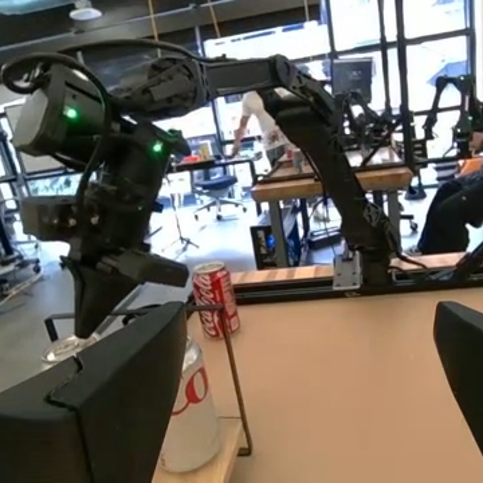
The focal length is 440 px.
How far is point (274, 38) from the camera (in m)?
3.765
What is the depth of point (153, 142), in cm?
41.8
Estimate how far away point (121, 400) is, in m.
0.071
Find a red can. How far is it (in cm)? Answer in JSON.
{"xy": [211, 277], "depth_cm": 71.5}
